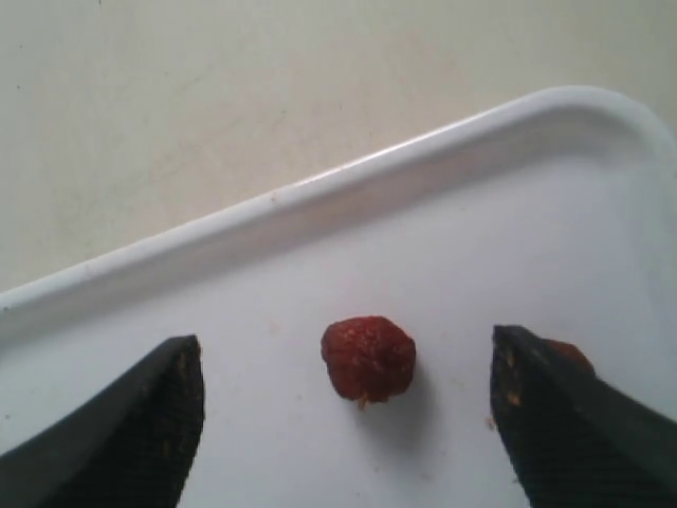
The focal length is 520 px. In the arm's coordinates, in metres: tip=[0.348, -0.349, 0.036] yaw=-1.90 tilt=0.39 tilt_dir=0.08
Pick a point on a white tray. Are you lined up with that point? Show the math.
White tray: pixel (527, 214)
Where the gripper would land: (357, 343)
Error right in the picture ≈ 0.050 m
Error up in the picture ≈ 0.037 m
Picture right, in the arm's axes = (cos(yaw), sin(yaw)) = (cos(-1.90), sin(-1.90)) = (-0.323, -0.946)
Picture up, in the arm's axes = (-sin(yaw), cos(yaw)) = (0.946, -0.323)
Move = error right × picture right + error up × picture up = 0.050 × (-0.323, -0.946) + 0.037 × (0.946, -0.323) = (0.019, -0.059) m
Goal = tip + move = (0.348, -0.349) + (0.019, -0.059) = (0.367, -0.408) m
Length of the move = √(0.019² + (-0.059)²) = 0.062 m
Lined up (within 0.02 m)? 0.062 ≥ 0.02, so no
